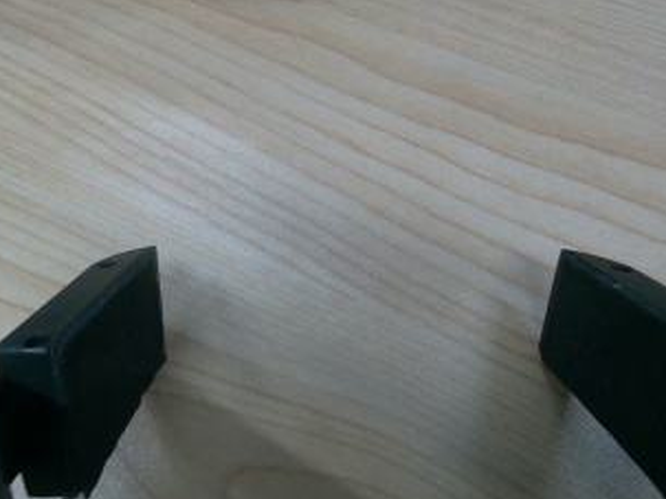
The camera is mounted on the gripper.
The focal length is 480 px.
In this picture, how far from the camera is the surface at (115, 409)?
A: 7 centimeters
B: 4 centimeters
A: 7 centimeters
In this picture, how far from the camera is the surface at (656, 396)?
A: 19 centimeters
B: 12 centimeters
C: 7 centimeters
C: 7 centimeters
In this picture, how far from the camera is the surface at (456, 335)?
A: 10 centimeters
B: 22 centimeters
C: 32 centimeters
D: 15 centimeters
A: 10 centimeters
